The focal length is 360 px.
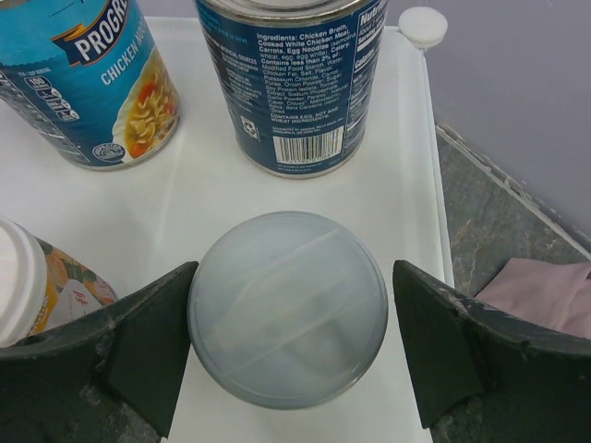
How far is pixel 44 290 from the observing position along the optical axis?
129 millimetres

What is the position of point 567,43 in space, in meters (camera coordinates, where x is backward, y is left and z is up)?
(-0.426, -0.318, 0.212)

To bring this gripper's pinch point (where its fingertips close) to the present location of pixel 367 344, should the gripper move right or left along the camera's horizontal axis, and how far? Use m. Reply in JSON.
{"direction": "right", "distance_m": 0.024}

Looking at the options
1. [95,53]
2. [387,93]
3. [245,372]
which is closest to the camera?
[245,372]

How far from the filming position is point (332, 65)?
14.3 cm

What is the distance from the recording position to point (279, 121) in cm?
17.1

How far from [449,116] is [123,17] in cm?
59.3

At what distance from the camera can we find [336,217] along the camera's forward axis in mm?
209

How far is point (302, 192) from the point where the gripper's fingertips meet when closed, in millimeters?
78

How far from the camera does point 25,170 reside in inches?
8.71

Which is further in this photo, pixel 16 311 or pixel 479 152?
pixel 479 152

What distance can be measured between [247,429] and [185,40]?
258mm

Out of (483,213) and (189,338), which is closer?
(189,338)

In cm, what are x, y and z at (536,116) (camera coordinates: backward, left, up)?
(-51.0, -33.7, 14.9)

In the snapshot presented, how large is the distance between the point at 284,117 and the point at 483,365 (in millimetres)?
133

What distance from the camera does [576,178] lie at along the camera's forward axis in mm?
520

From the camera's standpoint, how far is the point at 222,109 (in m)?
0.243

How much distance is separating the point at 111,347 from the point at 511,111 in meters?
0.611

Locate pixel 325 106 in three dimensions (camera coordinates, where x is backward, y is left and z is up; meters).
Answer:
(-0.164, -0.011, 0.052)

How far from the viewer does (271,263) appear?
12.5cm

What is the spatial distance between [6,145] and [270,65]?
0.196 m

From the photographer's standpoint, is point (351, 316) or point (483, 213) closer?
point (351, 316)

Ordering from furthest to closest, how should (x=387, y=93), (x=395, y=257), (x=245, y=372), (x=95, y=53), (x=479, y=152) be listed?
(x=479, y=152), (x=387, y=93), (x=395, y=257), (x=95, y=53), (x=245, y=372)

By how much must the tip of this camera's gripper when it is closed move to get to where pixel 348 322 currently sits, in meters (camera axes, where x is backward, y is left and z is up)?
(0.032, -0.018, -0.014)

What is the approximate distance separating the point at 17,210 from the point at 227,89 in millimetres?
148

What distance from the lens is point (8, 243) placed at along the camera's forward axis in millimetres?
126

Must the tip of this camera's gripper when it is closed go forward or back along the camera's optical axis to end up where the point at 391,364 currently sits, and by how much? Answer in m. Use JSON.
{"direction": "forward", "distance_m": 0.023}
